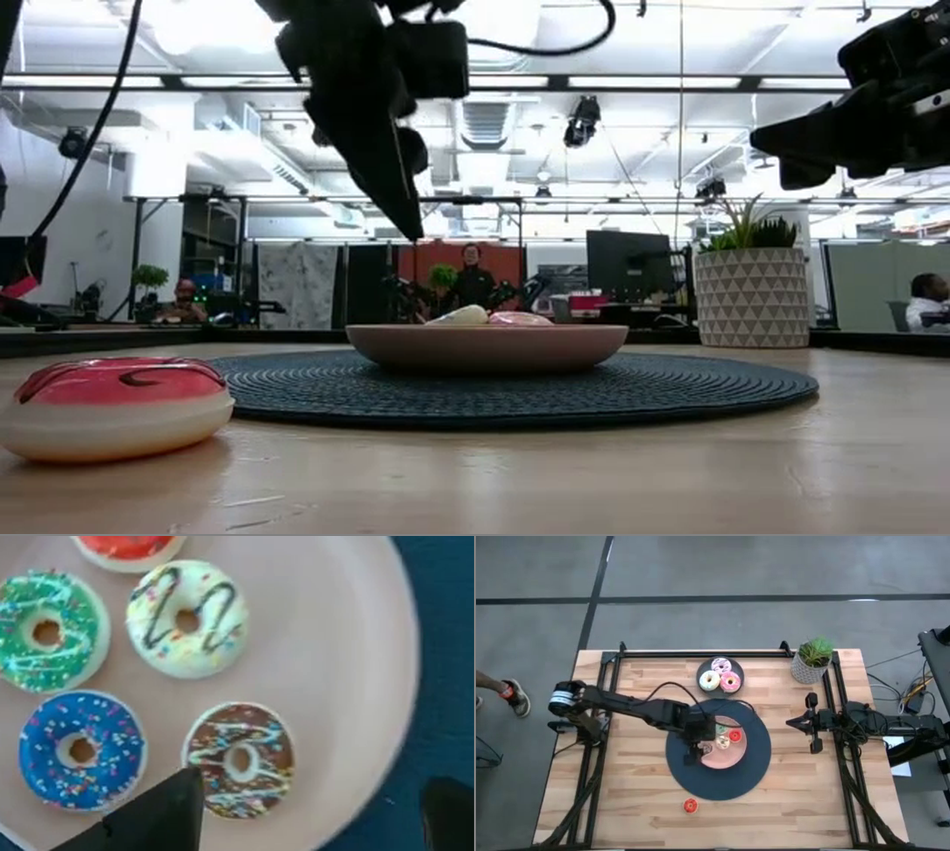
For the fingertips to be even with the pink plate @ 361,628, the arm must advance 9.7 centimeters.
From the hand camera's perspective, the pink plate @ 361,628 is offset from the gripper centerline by 2.6 centimeters up.
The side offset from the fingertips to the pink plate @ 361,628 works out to 2.7 centimeters to the right.
